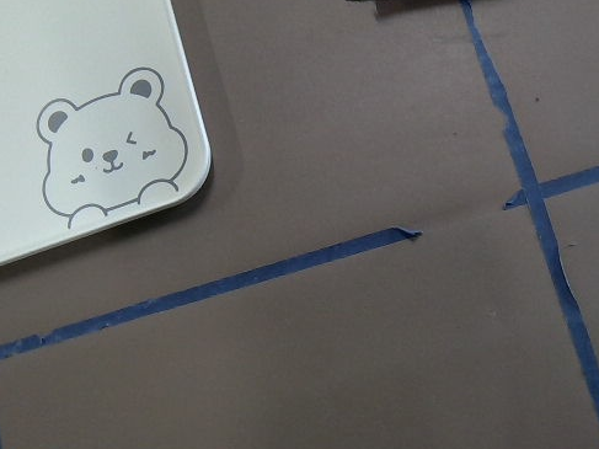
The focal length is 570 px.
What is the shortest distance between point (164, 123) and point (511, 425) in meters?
0.30

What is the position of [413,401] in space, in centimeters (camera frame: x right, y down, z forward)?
(7.1, 10.9, 34.4)

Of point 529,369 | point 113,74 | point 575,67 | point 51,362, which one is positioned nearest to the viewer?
point 529,369

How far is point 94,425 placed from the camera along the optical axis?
389 millimetres

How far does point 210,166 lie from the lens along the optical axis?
15.83 inches

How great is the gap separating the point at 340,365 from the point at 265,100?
188 mm

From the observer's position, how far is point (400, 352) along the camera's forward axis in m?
0.35

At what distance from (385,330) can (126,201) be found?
20.3 centimetres

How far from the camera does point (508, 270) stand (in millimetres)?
344

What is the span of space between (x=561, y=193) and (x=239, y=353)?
0.23 metres

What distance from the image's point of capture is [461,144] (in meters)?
0.36

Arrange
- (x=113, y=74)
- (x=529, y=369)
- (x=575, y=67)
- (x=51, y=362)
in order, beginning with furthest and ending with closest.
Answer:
(x=113, y=74)
(x=51, y=362)
(x=575, y=67)
(x=529, y=369)

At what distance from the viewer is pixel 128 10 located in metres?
0.44

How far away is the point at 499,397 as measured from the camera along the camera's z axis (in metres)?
0.33

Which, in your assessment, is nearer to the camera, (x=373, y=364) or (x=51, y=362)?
(x=373, y=364)

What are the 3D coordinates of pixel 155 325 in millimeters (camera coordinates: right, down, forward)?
(-98, 69, 391)

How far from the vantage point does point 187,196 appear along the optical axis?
0.39 m

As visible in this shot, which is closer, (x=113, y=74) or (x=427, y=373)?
(x=427, y=373)

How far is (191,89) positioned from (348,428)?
0.835 feet

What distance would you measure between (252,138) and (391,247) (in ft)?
0.40

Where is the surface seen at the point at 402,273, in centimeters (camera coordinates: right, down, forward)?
(6.6, 3.1, 35.9)

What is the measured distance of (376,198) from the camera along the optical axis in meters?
0.37

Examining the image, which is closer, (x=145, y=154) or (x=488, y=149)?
(x=488, y=149)
